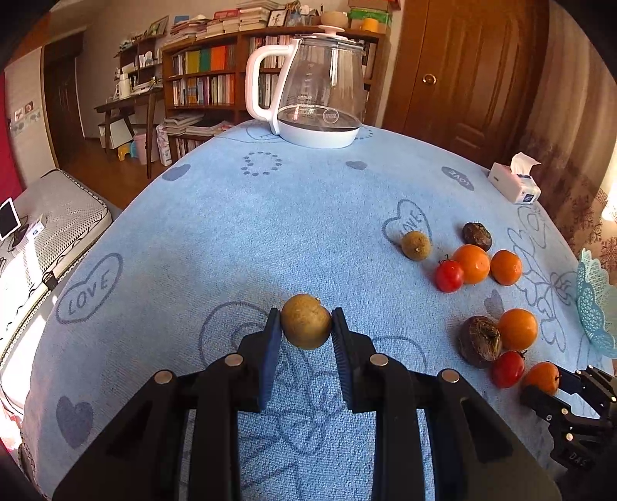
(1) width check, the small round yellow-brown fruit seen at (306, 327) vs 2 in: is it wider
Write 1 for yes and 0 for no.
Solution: 0
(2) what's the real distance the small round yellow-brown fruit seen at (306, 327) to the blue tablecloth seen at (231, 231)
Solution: 4.8 in
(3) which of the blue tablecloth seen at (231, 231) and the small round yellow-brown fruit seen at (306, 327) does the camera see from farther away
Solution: The blue tablecloth
